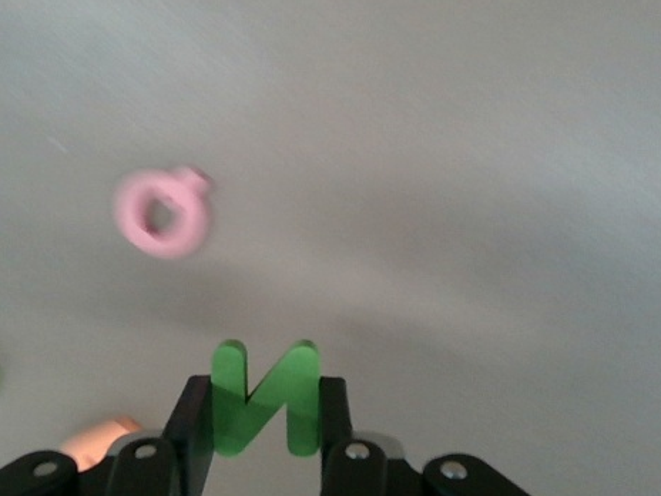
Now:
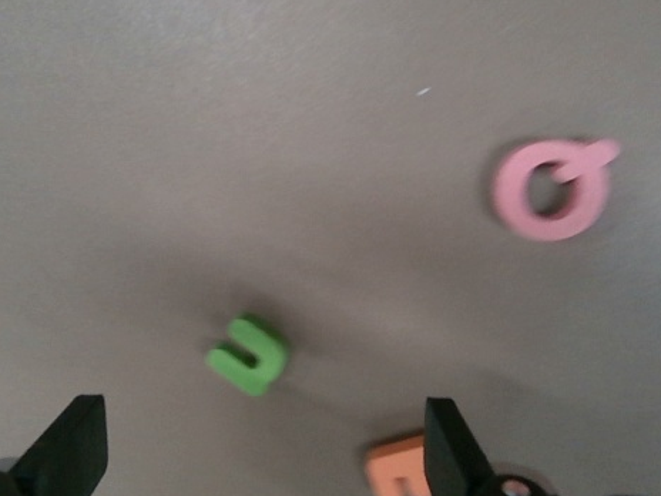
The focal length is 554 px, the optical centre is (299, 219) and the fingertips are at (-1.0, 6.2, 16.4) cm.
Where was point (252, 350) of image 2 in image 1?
out of view
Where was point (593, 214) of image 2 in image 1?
[197, 234]
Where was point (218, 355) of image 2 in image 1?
out of view
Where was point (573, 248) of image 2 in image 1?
[185, 262]
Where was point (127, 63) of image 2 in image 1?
out of view
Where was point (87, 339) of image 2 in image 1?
out of view
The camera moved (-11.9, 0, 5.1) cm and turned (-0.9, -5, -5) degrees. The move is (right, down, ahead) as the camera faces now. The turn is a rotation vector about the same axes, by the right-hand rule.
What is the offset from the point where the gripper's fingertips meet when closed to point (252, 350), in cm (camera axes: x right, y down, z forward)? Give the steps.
Match in image 1: out of view, so can't triangulate
Depth ≈ 20.6 cm
Right of the camera = (x − centre x) × depth ÷ focal length = (252 − 299) × 20.6 ÷ 554 = -1.7 cm
Down from the camera = (y − centre y) × depth ÷ focal length = (350 − 219) × 20.6 ÷ 554 = 4.9 cm
Offset = (right, down, depth) − fingertips = (-1.7, 4.9, 20.6) − (-1.0, 6.2, 16.4) = (-0.7, -1.3, 4.2) cm
Between the fingers? no
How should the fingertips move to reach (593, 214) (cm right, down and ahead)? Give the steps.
Match in image 1: (197, 234)
Lens distortion: small
With the camera's turn undone = (197, 234) rotated by (0.9, 5, 5) degrees = (246, 218)
Shift in x = 246 − 593 = -347 px
Pixels from centre = 246 − 299 = -53 px
Depth = (focal length × move right − pixels from centre × move ahead) ÷ shift = (554 × (-11.9) − (-53) × 5.1) ÷ (-347) = (-6592.6 − (-270.3)) ÷ (-347) = -6322.3 ÷ (-347) = 18.2 cm
Right of the camera = (x − centre x) × depth ÷ focal length = (593 − 299) × 18.2 ÷ 554 = 9.7 cm
Down from the camera = (y − centre y) × depth ÷ focal length = (214 − 219) × 18.2 ÷ 554 = -0.2 cm
Offset = (right, down, depth) − fingertips = (9.7, -0.2, 18.2) − (-1.0, 6.2, 16.4) = (10.7, -6.4, 1.8) cm
Between the fingers? no
